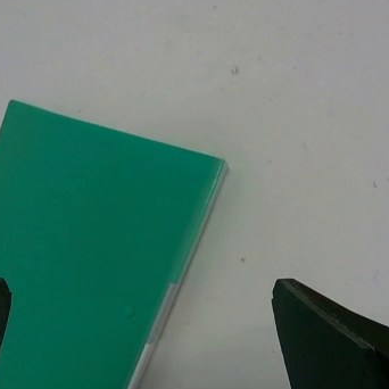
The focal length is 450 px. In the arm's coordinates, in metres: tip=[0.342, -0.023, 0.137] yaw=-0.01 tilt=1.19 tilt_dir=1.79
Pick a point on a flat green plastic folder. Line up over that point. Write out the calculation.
Flat green plastic folder: at (74, 313)
Spot straight below the gripper: (263, 314)
Offset right in the image ≈ -0.132 m
Offset up in the image ≈ 0.006 m
Image right, in the arm's axes = (cos(yaw), sin(yaw)) = (cos(-0.01), sin(-0.01)) = (1.000, -0.010)
Image up, in the arm's axes = (-sin(yaw), cos(yaw)) = (0.010, 1.000)
Move = offset right × image right + offset up × image up = -0.132 × (1.000, -0.010) + 0.006 × (0.010, 1.000) = (-0.132, 0.007) m
Goal = tip + move = (0.342, -0.023) + (-0.132, 0.007) = (0.210, -0.016) m
Length of the move = √((-0.132)² + 0.007²) = 0.132 m
Lined up before moving (within 0.02 m)? 0.132 ≥ 0.02, so no
